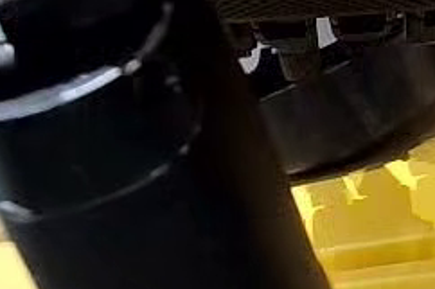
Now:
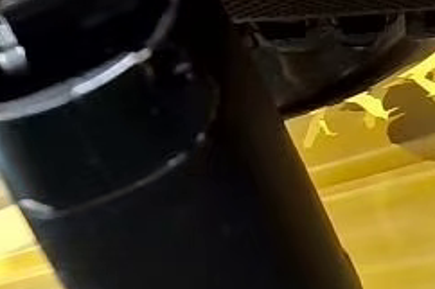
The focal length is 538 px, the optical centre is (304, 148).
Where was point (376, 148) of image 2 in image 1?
[398, 232]
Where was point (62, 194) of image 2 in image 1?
on the gripper
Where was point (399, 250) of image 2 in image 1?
out of view
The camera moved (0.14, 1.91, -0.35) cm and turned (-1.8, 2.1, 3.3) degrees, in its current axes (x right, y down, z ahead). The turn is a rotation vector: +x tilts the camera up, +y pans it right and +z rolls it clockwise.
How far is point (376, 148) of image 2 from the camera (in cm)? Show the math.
In image 1: (398, 232)
Lens distortion: small
Corrected for the turn = (398, 232) rotated by (1.8, -2.1, -3.3) degrees = (382, 209)
Shift in y = 209 - 148 = 61 px
Pixels from centre = 209 - 148 = 61 px
Depth = (focal length * move down - pixels from centre * move ahead) / shift = (538 * 1.91 - 61 * (-0.35)) / 61 = (1027.58 - (-21.35)) / 61 = 1048.93 / 61 = 17.2 cm
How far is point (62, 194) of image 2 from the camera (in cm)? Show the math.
In image 1: it moves with the camera, so can't triangulate
Depth by eye: about 6.0 cm
